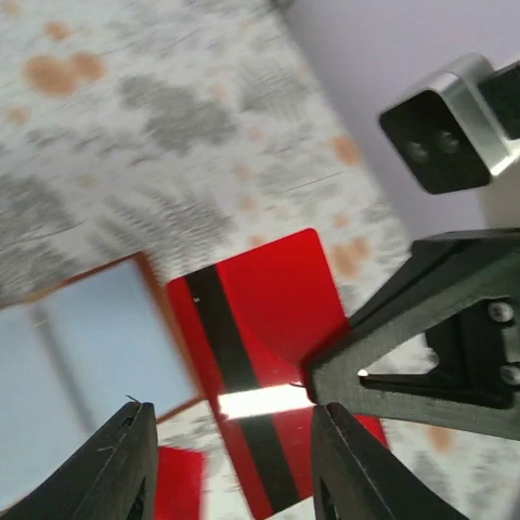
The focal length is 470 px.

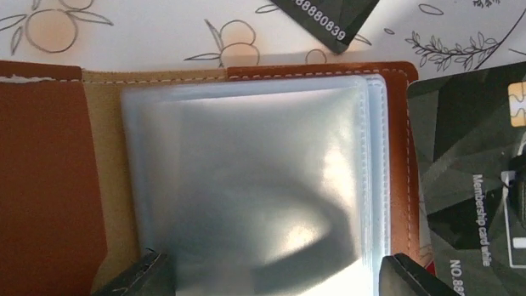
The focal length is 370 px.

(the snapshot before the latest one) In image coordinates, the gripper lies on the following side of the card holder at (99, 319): right.
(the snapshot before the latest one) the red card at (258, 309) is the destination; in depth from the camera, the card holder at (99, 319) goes closer
